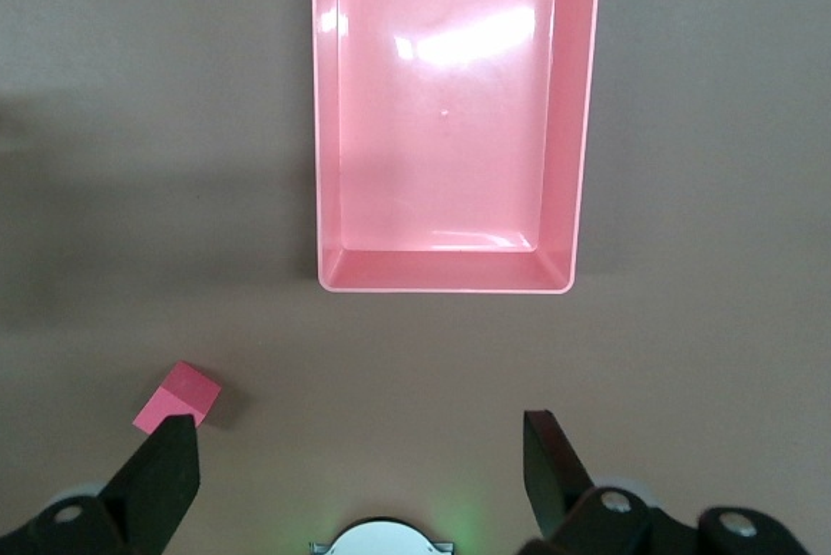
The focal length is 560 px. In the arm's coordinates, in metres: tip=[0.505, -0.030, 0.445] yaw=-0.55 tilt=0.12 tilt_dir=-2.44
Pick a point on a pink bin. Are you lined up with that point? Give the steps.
Pink bin: at (443, 278)
Going straight down, the gripper lands at: (398, 178)
Offset right in the image ≈ 0.045 m
Offset up in the image ≈ -0.089 m
Image right, in the arm's axes = (cos(yaw), sin(yaw)) = (cos(-0.55), sin(-0.55)) = (0.853, -0.523)
Image up, in the arm's axes = (-sin(yaw), cos(yaw)) = (0.523, 0.853)
Move = offset right * image right + offset up * image up = 0.045 * (0.853, -0.523) + (-0.089) * (0.523, 0.853) = (-0.008, -0.099) m
New position = tip + move = (0.505, -0.030) + (-0.008, -0.099) = (0.497, -0.129) m
Length of the move = sqrt((-0.008)^2 + (-0.099)^2) = 0.099 m
Lined up (within 0.02 m)? 0.099 >= 0.02, so no
